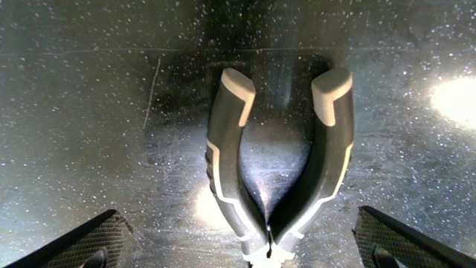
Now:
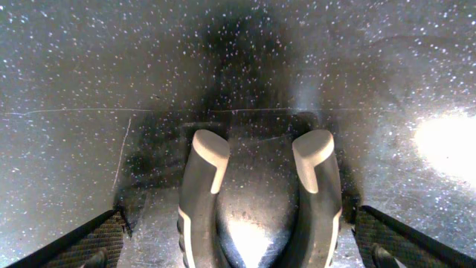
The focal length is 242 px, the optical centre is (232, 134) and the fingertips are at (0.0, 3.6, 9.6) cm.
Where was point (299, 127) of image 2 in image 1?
[319, 67]
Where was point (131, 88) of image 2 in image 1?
[160, 27]
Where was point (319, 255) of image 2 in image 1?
[330, 182]
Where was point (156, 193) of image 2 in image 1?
[184, 130]
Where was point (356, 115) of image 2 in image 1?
[374, 55]
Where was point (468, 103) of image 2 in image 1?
out of view
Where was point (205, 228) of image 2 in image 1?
[232, 158]
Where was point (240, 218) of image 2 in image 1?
[259, 153]
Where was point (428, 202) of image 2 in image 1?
[431, 138]
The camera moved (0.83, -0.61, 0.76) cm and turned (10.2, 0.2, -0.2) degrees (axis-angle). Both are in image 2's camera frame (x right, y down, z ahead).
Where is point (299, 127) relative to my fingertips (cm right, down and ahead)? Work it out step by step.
Same point in image 1: (319, 67)
Lens distortion: small
Without the rotation = (319, 67) rotated by (-10.2, -0.2, 0.2) degrees = (315, 112)
Shift in x = 315 − 299 = 16 px
Pixels from centre = 315 − 232 = 83 px
Depth = (focal length × move right − pixels from centre × move ahead) / shift = (242 × 0.83 − 83 × 0.76) / 16 = (200.86 − 63.08) / 16 = 137.78 / 16 = 8.6 cm
Right of the camera = (x − centre x) × depth / focal length = (299 − 232) × 8.6 / 242 = 2.4 cm
Down from the camera = (y − centre y) × depth / focal length = (127 − 134) × 8.6 / 242 = -0.2 cm
Offset = (right, down, depth) − fingertips = (2.4, -0.2, 8.6) − (0.0, 3.6, 9.6) = (2.4, -3.8, -1.0) cm
Between the fingers? no
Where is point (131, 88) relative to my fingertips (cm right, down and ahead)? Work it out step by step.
Same point in image 1: (160, 27)
Lens distortion: small
Without the rotation = (160, 27) rotated by (-10.2, -0.2, 0.2) degrees = (164, 75)
Shift in x = 164 − 131 = 33 px
Pixels from centre = 164 − 232 = -68 px
Depth = (focal length × move right − pixels from centre × move ahead) / shift = (242 × 0.83 − (-68) × 0.76) / 33 = (200.86 − (-51.68)) / 33 = 252.54 / 33 = 7.7 cm
Right of the camera = (x − centre x) × depth / focal length = (131 − 232) × 7.7 / 242 = -3.2 cm
Down from the camera = (y − centre y) × depth / focal length = (88 − 134) × 7.7 / 242 = -1.5 cm
Offset = (right, down, depth) − fingertips = (-3.2, -1.5, 7.7) − (0.0, 3.6, 9.6) = (-3.2, -5.1, -1.9) cm
Between the fingers? no
